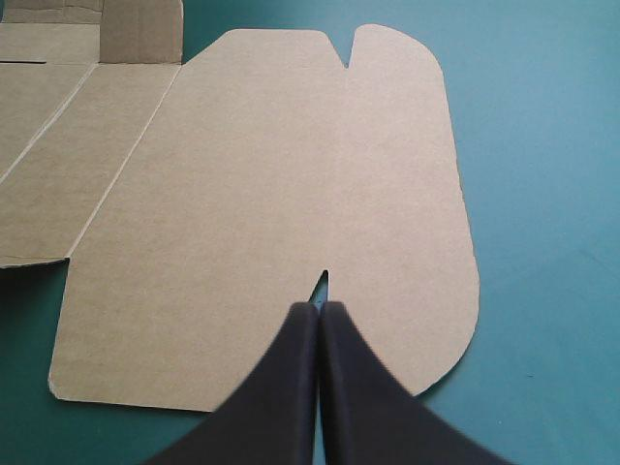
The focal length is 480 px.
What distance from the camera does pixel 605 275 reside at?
1.027 feet

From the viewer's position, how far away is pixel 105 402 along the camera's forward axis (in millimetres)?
249

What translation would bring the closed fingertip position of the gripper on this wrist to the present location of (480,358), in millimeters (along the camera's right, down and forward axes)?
(96, 53, 152)

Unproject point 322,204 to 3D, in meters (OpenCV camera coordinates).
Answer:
(0.009, -0.004, 0.345)

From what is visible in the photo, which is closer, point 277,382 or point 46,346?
point 277,382

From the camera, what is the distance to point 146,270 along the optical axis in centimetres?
30.6

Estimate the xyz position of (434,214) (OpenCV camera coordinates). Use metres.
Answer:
(0.089, 0.003, 0.340)

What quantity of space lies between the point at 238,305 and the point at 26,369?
11.8cm

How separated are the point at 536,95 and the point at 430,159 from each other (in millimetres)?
153

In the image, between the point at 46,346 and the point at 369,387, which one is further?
the point at 46,346

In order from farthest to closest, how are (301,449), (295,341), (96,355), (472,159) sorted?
(472,159)
(96,355)
(295,341)
(301,449)

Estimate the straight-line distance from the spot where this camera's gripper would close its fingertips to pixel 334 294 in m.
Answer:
0.172

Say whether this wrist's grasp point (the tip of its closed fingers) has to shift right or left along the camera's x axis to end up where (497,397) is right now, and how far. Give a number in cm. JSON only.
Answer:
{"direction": "right", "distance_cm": 9.9}

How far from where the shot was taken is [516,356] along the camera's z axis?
0.904 ft

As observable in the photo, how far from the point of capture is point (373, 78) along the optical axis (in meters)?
0.458

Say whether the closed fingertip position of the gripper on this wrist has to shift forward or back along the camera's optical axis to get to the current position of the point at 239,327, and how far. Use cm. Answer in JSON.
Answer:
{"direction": "forward", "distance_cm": 15.5}

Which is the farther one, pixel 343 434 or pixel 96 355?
pixel 96 355

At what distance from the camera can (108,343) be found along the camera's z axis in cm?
27.1

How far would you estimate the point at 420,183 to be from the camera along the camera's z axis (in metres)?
0.362

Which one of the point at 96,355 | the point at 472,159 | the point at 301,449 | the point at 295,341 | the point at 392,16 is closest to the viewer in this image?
the point at 301,449

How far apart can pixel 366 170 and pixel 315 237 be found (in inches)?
3.09

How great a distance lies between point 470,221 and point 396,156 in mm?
77

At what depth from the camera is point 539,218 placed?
0.351 meters

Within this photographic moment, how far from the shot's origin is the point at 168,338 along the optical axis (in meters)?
0.274

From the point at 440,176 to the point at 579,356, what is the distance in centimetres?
15.3

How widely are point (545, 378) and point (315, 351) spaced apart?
0.223 metres

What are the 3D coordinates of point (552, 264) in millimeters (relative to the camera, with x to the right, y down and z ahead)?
(162, 37, 322)
